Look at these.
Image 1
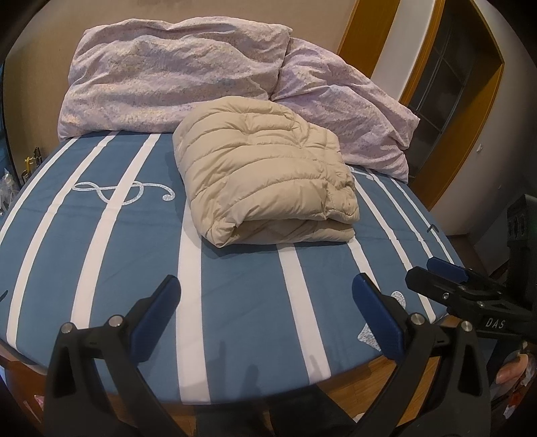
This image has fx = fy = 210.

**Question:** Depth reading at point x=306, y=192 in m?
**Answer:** 0.253

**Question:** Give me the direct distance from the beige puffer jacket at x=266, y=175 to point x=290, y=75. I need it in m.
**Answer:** 0.406

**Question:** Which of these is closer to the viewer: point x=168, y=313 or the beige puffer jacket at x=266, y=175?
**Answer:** point x=168, y=313

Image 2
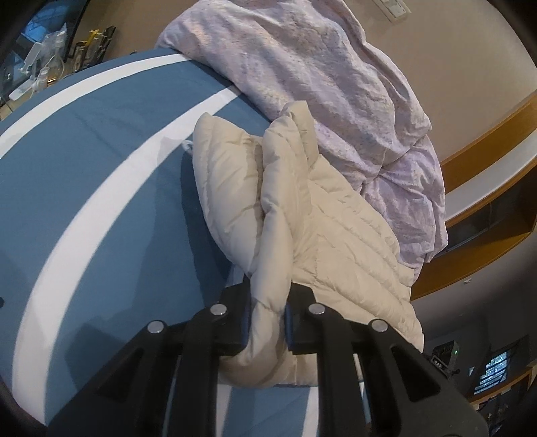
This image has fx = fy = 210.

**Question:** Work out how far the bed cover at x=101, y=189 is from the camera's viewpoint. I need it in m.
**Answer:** 0.119

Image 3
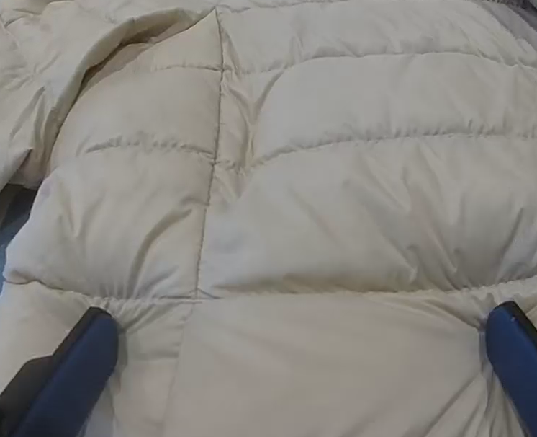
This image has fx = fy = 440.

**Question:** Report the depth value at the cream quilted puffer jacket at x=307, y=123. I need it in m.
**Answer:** 0.128

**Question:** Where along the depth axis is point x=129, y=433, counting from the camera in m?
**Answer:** 0.082

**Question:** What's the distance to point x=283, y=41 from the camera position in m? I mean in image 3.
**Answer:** 0.158

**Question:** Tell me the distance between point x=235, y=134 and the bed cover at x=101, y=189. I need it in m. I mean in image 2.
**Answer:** 0.123

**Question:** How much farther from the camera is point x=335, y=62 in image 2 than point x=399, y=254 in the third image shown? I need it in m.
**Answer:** 0.223

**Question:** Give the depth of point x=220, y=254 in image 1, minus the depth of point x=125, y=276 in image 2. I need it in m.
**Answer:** 0.141

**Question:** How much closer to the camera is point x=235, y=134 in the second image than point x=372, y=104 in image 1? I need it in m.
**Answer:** 0.327

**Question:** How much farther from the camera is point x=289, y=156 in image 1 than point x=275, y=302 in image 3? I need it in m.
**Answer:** 0.197

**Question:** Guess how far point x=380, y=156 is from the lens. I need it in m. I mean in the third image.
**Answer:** 0.111

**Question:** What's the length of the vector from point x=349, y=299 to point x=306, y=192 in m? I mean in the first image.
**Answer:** 0.157

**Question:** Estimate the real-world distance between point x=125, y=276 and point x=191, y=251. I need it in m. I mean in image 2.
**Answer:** 0.059

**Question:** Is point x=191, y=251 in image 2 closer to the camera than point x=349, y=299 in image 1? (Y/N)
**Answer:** Y

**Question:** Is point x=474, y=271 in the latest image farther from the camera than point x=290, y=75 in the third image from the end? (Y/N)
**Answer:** N

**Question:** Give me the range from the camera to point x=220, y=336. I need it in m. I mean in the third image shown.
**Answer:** 0.090

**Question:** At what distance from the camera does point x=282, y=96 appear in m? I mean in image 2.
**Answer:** 0.359

